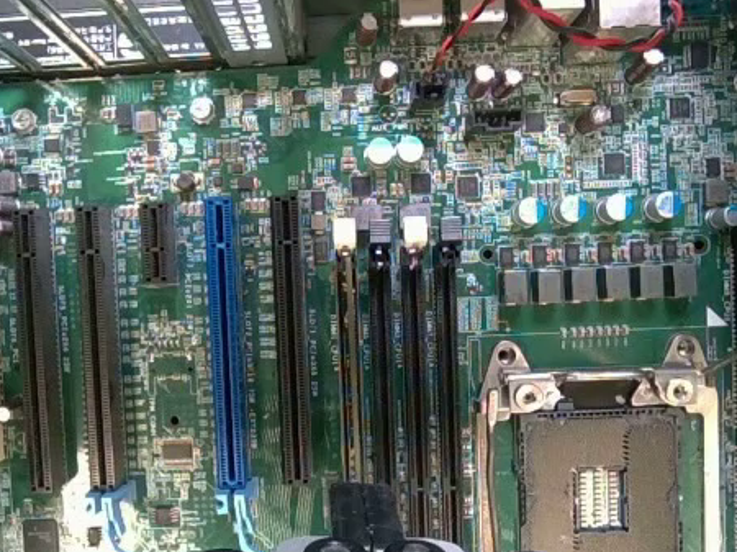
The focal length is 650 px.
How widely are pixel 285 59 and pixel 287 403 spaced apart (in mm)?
109

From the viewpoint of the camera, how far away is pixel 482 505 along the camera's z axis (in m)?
0.207

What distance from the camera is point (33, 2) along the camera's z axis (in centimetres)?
15.7

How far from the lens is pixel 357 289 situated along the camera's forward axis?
0.681ft

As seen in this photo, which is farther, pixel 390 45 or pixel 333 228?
pixel 390 45

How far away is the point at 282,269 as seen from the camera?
201 millimetres

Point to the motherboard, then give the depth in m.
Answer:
[182,397], 0.205 m

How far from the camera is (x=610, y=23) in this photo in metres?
0.186

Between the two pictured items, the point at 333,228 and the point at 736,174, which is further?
the point at 736,174

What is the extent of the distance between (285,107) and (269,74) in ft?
0.039

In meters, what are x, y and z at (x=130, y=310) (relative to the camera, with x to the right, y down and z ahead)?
(-0.078, 0.011, 0.205)

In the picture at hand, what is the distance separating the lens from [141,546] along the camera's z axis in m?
0.203

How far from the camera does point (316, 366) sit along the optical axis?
208mm

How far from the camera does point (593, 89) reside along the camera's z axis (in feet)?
0.702

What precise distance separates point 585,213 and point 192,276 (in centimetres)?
12.7

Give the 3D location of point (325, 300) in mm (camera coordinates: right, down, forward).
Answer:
(-14, 8, 209)

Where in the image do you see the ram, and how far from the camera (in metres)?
(382, 380), 0.206 metres

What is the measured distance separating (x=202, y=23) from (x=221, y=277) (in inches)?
2.86
